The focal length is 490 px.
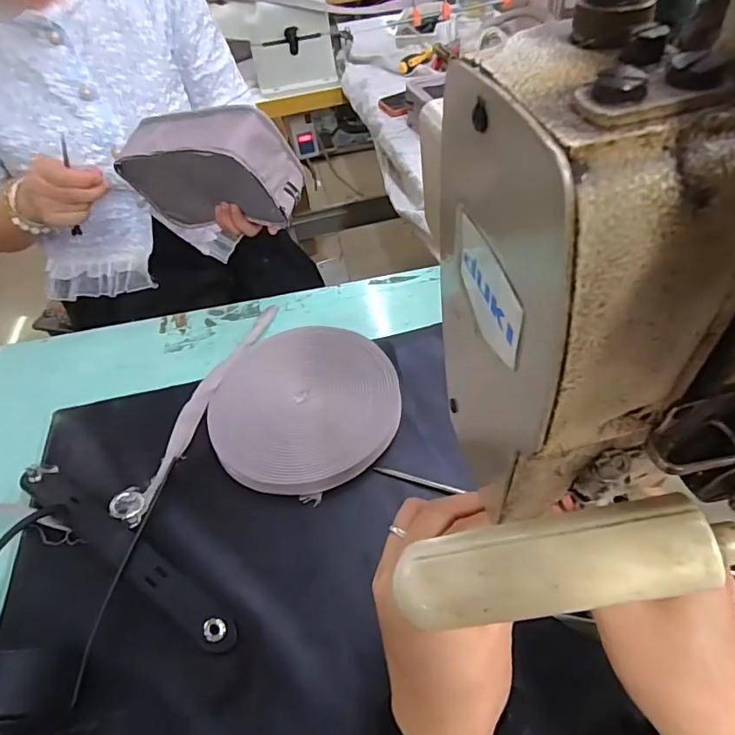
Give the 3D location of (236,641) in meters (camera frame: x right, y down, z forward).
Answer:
(-0.098, 0.205, 0.386)

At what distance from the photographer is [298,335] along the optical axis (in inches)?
21.20

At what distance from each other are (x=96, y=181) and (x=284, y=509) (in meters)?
0.412

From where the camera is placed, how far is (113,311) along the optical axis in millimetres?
683

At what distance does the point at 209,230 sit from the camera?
30.36 inches

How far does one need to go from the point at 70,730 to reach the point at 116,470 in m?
0.204

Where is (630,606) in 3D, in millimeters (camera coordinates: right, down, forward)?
(112, 101, 213)

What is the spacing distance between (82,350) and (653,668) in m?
0.651

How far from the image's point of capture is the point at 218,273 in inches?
30.94

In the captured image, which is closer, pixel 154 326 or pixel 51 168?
pixel 51 168

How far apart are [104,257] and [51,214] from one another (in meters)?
0.185

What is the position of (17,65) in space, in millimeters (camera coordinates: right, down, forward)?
(-433, -376, 601)

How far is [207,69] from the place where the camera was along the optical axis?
2.387 ft

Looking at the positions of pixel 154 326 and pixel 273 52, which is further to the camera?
pixel 273 52

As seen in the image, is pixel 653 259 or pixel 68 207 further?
pixel 68 207

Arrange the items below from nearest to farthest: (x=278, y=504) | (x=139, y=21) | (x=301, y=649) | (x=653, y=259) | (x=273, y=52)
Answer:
(x=653, y=259) < (x=301, y=649) < (x=278, y=504) < (x=139, y=21) < (x=273, y=52)

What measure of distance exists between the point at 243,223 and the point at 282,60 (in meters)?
0.659

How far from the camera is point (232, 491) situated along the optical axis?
18.04 inches

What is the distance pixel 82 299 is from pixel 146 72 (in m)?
0.336

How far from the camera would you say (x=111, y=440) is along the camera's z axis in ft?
1.676

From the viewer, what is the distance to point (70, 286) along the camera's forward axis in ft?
2.458

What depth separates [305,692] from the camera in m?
0.359

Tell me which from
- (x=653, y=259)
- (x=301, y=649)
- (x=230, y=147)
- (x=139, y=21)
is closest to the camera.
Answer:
(x=653, y=259)
